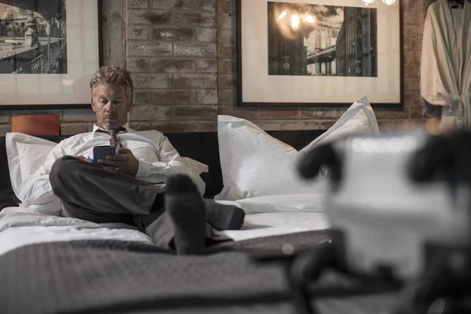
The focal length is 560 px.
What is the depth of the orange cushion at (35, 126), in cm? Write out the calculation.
Opposite edges: (11, 125), (60, 125)
Real span: about 24.8 cm
Apparent span = 60 - 11 = 49 px
Distance = focal length * real span / apparent span = 560 * 24.8 / 49 = 283.4 cm
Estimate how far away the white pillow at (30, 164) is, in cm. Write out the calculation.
Opposite edges: (17, 132), (17, 197)
Real span: about 30.7 cm
Apparent span = 197 - 132 = 65 px
Distance = focal length * real span / apparent span = 560 * 30.7 / 65 = 264.5 cm
